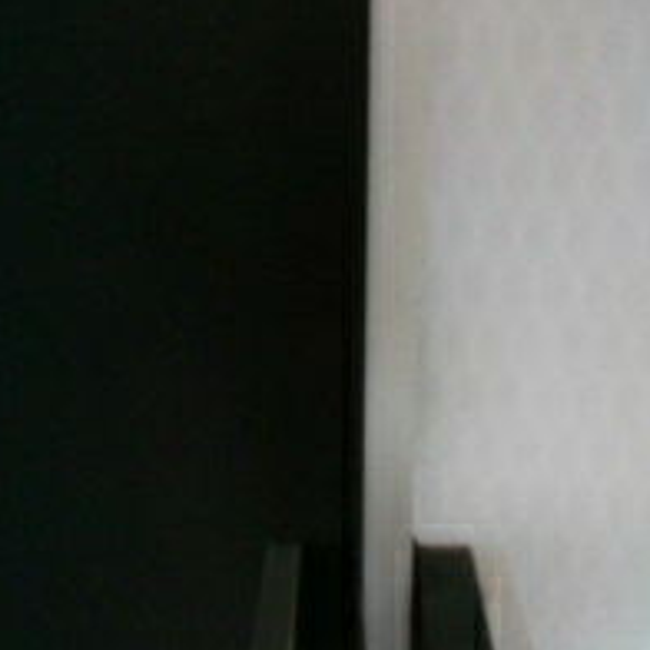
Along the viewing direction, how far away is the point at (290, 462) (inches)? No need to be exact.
Estimated at 4 in.

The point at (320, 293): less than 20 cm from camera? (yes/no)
yes

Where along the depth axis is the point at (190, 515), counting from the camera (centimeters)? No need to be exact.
Its depth is about 10 cm.

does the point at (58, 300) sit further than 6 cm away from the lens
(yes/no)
yes

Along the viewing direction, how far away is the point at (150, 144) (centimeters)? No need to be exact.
It's 9 cm away.

